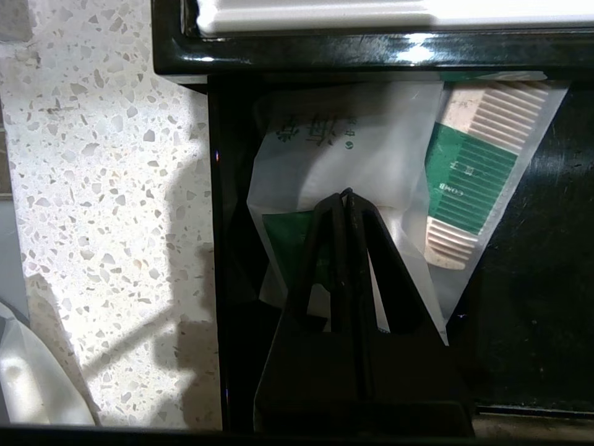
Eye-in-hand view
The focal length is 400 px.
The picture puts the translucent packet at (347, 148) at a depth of 0.12 m.
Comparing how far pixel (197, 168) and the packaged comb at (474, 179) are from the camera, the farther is pixel (197, 168).
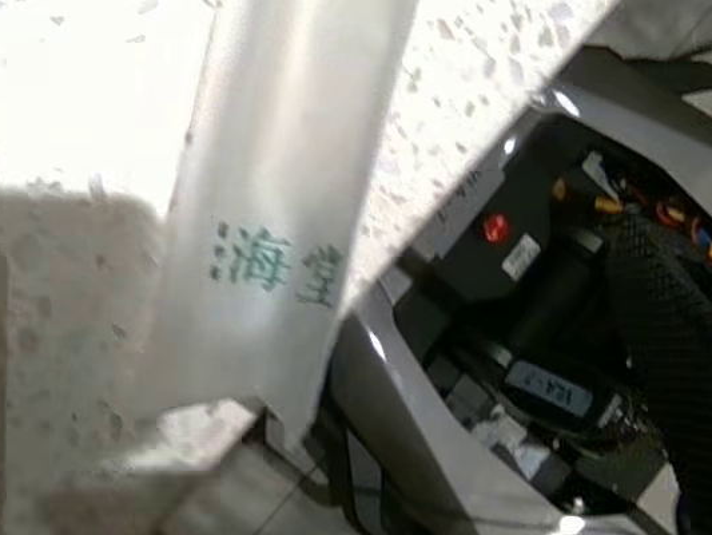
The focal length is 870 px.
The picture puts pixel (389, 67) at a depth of 0.14 m.
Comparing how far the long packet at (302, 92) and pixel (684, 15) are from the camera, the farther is pixel (684, 15).
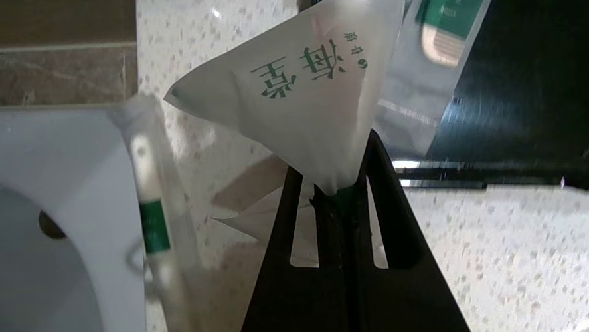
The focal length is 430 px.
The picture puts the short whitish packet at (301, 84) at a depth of 0.10 m.
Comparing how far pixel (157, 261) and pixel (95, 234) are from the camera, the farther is pixel (95, 234).
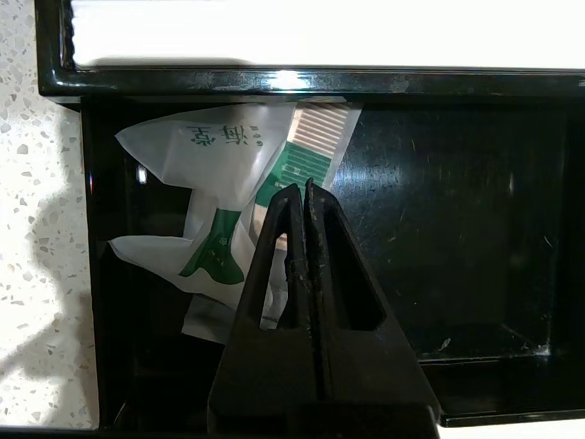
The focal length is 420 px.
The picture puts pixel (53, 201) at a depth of 0.18 m.
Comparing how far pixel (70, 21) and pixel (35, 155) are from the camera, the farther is pixel (35, 155).
